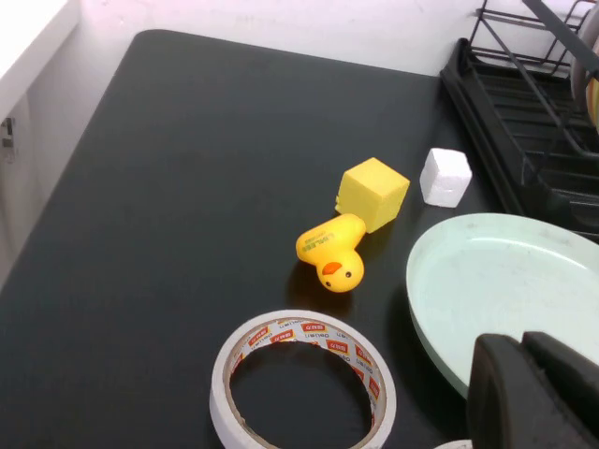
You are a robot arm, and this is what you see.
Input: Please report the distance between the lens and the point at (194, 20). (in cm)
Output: 64.0 centimeters
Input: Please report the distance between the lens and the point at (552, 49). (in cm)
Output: 69.2 centimeters
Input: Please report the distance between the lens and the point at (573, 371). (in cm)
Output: 9.3 centimeters
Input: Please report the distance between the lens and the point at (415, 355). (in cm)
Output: 34.3 centimeters
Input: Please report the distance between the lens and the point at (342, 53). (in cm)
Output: 67.1 centimeters
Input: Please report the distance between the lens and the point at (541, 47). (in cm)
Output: 69.1 centimeters
